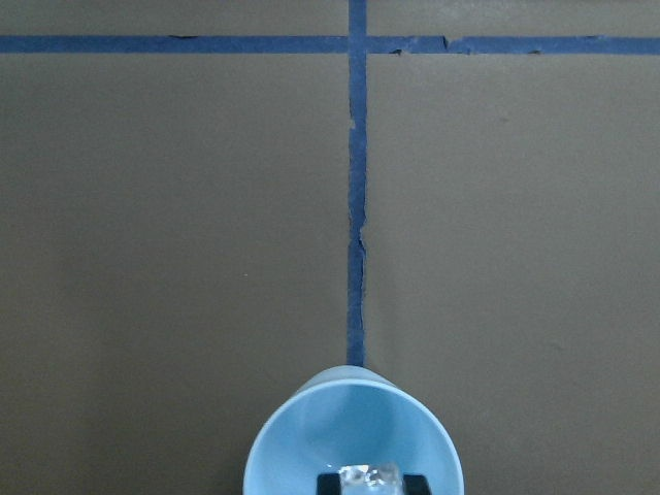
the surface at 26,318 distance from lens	25.3 centimetres
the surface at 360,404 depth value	24.4 centimetres
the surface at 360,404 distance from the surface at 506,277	10.2 centimetres
